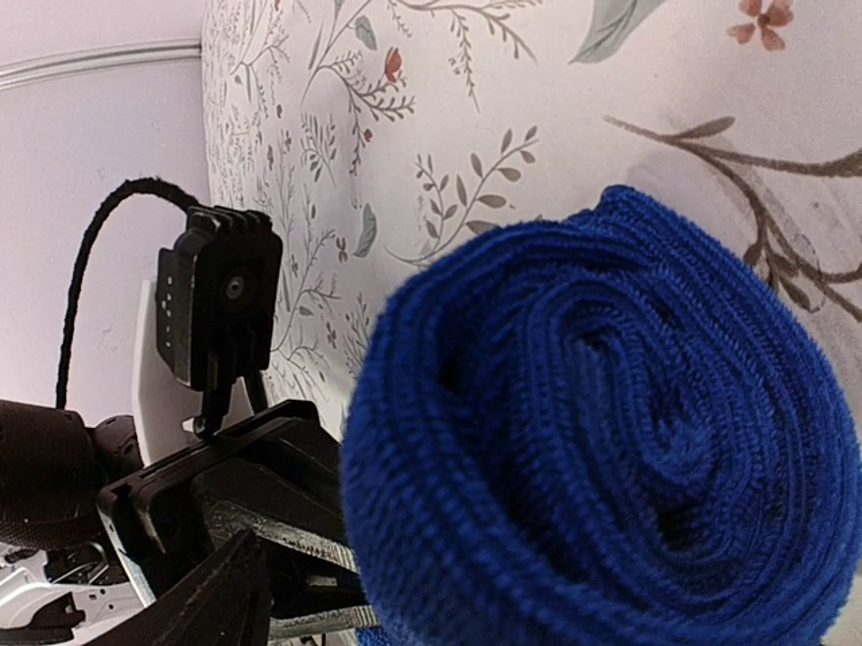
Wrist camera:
Is the target, the whole towel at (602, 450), left or right of where the fingers are?
(1) right (2) left
=> 1
How much distance separates the camera from the whole towel?
(1) 3.5 centimeters (2) 1.9 centimeters (3) 6.3 centimeters (4) 1.0 centimeters
=> 3
